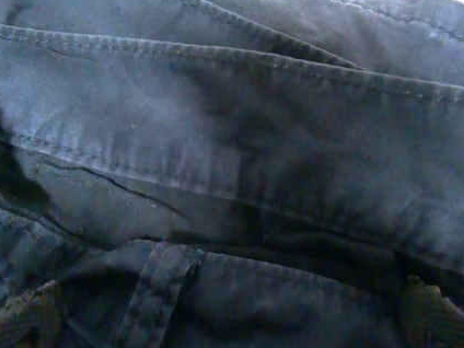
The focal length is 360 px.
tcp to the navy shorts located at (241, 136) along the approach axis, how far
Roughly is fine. 0.04 metres
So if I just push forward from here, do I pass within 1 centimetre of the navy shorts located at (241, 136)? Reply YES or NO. NO
